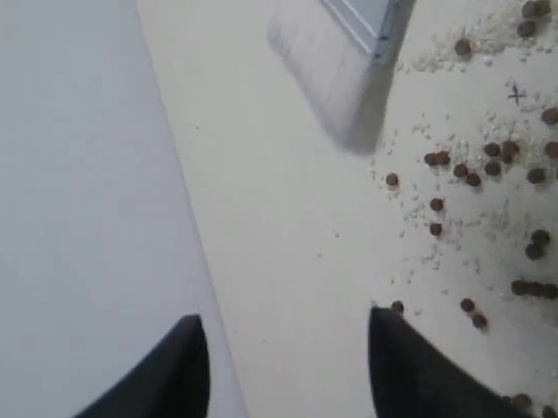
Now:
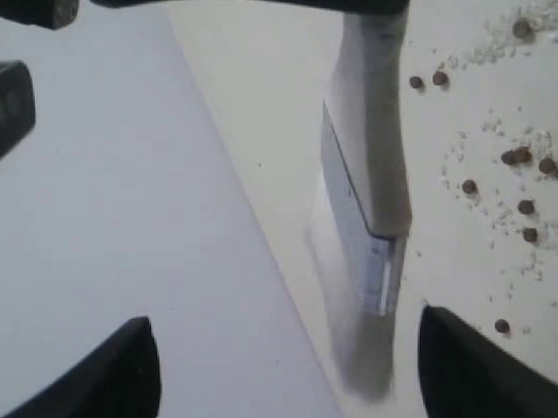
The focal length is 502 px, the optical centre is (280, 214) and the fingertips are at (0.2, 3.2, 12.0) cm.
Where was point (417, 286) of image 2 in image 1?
[329, 265]
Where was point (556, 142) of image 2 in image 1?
[472, 152]
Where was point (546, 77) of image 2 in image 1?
[474, 93]
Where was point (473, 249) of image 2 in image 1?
[384, 237]
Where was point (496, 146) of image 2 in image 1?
[421, 147]
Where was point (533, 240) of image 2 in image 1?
[438, 234]
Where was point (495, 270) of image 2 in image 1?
[400, 257]
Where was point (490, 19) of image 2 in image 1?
[437, 33]
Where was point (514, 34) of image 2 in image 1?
[455, 50]
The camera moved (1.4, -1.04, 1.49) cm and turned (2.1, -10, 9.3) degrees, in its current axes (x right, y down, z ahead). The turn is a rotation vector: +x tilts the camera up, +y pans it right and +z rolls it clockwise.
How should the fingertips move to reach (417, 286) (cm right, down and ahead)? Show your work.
Same point in image 1: (329, 265)
Lens distortion: small
Corrected for the turn = (329, 265) rotated by (-2.1, 10, -9.3) degrees = (430, 269)
Parallax in y = 269 − 286 = -17 px
Pixels from centre = 269 − 214 = 55 px
Depth = (focal length × move down − pixels from centre × move ahead) / parallax = (502 × (-1.04) − 55 × 1.49) / (-17) = (-522.08 − 81.95) / (-17) = -604.03 / (-17) = 35.5 cm
Right of the camera = (x − centre x) × depth / focal length = (417 − 280) × 35.5 / 502 = 9.7 cm
Down from the camera = (y − centre y) × depth / focal length = (286 − 214) × 35.5 / 502 = 5.1 cm
From the fingertips = (right, down, depth) − fingertips = (9.7, 5.1, 35.5) − (0.2, 3.2, 12.0) = (9.5, 1.9, 23.5) cm
Is that point where the fingertips would close? no
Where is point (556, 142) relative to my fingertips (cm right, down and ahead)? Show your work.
Same point in image 1: (472, 152)
Lens distortion: small
Corrected for the turn = (472, 152) rotated by (-2.1, 10, -9.3) degrees = (566, 126)
Parallax in y = 126 − 142 = -16 px
Pixels from centre = 126 − 214 = -88 px
Depth = (focal length × move down − pixels from centre × move ahead) / parallax = (502 × (-1.04) − (-88) × 1.49) / (-16) = (-522.08 − (-131.12)) / (-16) = -390.96 / (-16) = 24.4 cm
Right of the camera ≈ 13.3 cm
Down from the camera ≈ -3.4 cm
From the fingertips = (right, down, depth) − fingertips = (13.3, -3.4, 24.4) − (0.2, 3.2, 12.0) = (13.1, -6.6, 12.4) cm
Is that point where the fingertips would close? no
